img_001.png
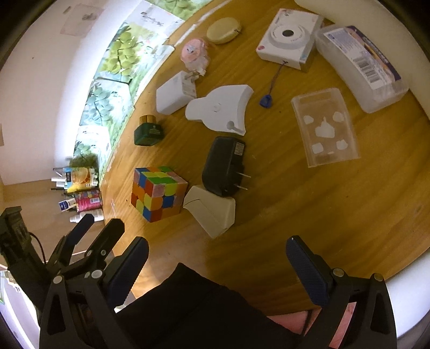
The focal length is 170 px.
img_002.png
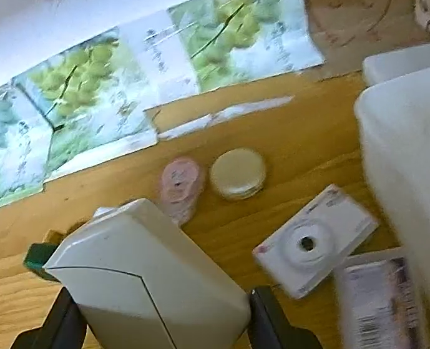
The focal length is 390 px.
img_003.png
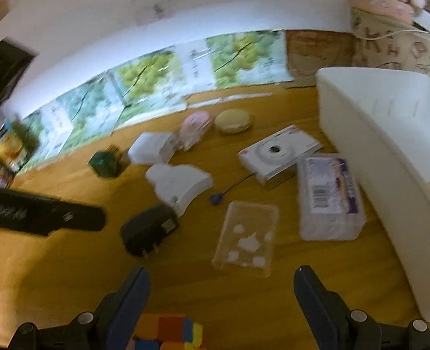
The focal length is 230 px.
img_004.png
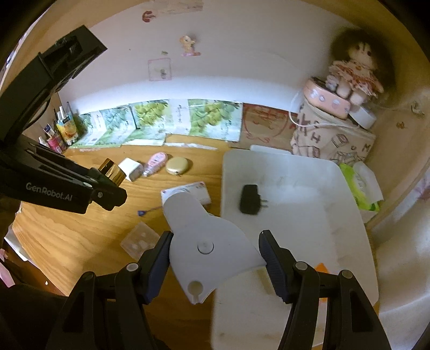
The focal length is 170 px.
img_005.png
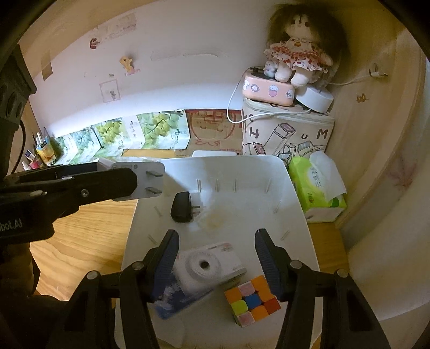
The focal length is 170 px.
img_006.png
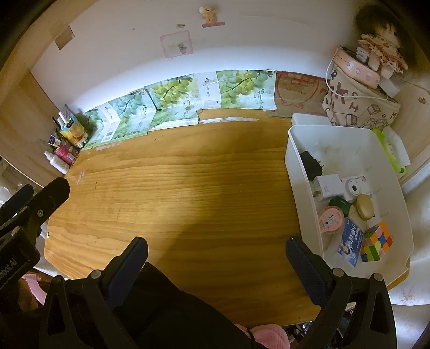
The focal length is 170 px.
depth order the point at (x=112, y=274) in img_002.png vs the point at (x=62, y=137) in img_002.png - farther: The point at (x=62, y=137) in img_002.png
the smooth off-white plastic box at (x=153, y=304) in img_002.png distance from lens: 9.9 cm
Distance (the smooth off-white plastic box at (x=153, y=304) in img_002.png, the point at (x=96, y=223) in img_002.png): 2.7 cm
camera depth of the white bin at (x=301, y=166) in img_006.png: 22.5 cm
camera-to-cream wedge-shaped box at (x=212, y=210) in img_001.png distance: 17.3 cm
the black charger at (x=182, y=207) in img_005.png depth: 29.5 cm
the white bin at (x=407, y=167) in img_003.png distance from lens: 13.7 cm
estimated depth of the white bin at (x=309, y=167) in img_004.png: 29.9 cm
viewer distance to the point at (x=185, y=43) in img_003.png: 40.3 cm
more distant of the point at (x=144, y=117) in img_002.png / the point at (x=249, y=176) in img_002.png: The point at (x=144, y=117) in img_002.png
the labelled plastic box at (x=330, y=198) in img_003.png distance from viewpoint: 18.5 cm
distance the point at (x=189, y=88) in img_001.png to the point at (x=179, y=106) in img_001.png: 3.1 cm
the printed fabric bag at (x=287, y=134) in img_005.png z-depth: 29.3 cm
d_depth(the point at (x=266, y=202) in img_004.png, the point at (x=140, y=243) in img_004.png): 5.5 cm
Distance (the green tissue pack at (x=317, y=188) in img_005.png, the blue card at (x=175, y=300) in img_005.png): 28.8 cm
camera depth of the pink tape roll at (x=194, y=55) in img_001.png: 17.2 cm
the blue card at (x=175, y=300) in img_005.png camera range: 16.7 cm
